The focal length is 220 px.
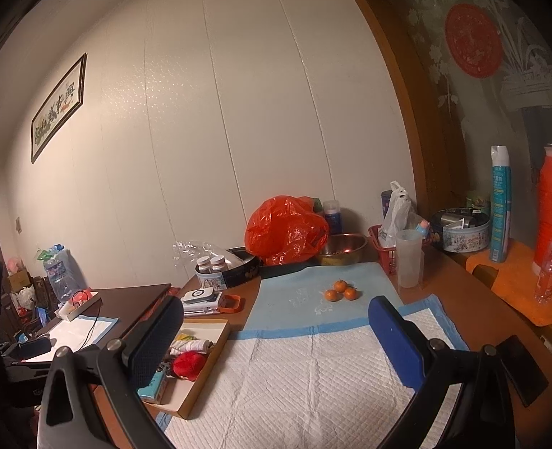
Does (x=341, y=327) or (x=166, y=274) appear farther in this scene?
(x=166, y=274)

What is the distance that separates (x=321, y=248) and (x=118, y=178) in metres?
1.129

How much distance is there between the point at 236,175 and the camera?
0.934 meters

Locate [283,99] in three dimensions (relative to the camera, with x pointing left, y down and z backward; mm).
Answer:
(-32, -530, -832)

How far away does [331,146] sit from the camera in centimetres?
86.1

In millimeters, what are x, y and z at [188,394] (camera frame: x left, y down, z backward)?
(156, 298, -284)

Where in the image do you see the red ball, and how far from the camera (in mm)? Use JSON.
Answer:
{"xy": [189, 365], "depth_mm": 342}

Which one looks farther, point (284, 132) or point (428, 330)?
point (284, 132)

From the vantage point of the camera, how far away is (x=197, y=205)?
0.986 meters

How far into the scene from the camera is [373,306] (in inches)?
4.12

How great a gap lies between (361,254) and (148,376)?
69.5cm

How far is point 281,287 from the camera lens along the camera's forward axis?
675 millimetres

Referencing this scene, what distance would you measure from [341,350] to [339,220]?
1.810 ft

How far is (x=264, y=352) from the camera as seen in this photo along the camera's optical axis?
0.418 meters

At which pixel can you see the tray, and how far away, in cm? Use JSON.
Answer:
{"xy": [202, 381], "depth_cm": 33.4}

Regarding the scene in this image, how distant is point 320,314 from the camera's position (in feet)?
1.671

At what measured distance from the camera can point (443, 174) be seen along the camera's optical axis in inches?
28.26

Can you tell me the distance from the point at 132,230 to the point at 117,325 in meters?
0.557
